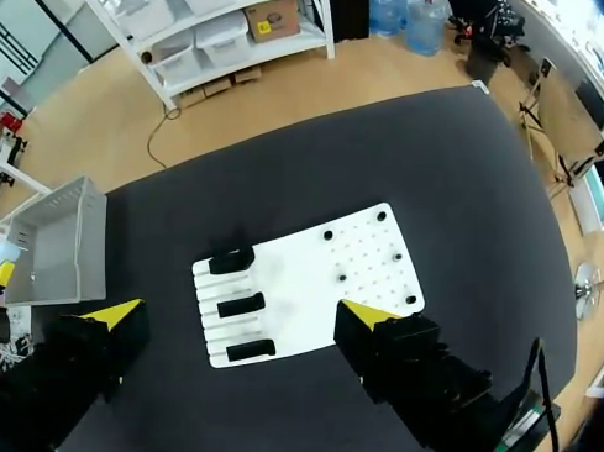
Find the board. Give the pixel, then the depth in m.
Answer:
(303, 283), 0.337 m

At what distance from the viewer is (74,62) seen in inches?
73.95

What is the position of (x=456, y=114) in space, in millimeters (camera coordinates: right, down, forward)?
(309, -203, 407)

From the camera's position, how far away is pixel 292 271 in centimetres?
34.3

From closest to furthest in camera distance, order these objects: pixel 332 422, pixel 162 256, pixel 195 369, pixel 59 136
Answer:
pixel 332 422, pixel 195 369, pixel 162 256, pixel 59 136

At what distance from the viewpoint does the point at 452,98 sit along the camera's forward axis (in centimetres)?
42.0

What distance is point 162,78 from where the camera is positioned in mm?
1301

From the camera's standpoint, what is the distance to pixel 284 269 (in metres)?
0.344

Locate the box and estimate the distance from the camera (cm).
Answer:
[62, 246], 39.9 cm

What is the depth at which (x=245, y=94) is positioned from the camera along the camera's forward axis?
146.3 centimetres

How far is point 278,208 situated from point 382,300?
196 mm

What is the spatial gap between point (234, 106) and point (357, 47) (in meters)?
1.002

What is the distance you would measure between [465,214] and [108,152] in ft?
6.769

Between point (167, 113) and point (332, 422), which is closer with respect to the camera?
point (332, 422)

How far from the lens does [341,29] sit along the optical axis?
1.444 metres

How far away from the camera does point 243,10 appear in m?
1.156

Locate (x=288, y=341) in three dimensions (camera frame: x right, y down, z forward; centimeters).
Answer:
(-1.2, 14.8, 31.3)

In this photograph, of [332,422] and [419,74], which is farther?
[419,74]

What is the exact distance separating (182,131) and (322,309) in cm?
150.9
